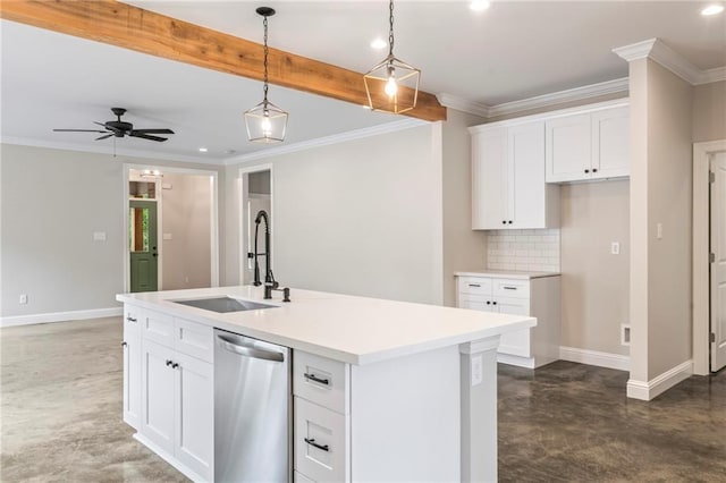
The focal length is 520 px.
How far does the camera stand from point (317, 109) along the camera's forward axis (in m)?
5.62

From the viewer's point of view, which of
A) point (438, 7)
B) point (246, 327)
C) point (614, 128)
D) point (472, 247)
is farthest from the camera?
point (472, 247)

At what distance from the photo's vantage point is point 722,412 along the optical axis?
360 centimetres

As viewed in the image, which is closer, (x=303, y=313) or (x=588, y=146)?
(x=303, y=313)

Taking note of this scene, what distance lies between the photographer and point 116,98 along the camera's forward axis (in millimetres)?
5098

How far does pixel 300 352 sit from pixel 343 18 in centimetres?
234

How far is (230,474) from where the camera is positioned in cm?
232

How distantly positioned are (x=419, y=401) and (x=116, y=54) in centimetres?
354

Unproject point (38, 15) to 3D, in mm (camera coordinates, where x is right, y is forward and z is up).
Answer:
(-1714, 2738, 1193)

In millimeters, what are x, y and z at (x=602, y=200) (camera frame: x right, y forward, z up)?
(2249, 4867, 388)

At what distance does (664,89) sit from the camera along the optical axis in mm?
4074

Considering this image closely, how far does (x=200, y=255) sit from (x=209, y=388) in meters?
8.74

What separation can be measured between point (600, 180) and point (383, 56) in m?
2.35

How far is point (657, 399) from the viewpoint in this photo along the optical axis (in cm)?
388

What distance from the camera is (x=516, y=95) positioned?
5.18 m

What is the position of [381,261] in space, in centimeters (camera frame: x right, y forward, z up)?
(23, 645, -25)

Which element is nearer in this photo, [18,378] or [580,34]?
[580,34]

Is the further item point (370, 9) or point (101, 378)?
point (101, 378)

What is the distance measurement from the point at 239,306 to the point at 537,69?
315cm

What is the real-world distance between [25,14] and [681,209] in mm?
4837

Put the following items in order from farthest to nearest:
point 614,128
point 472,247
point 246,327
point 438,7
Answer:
1. point 472,247
2. point 614,128
3. point 438,7
4. point 246,327

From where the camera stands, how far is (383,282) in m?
6.40

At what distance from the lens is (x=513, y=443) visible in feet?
10.1
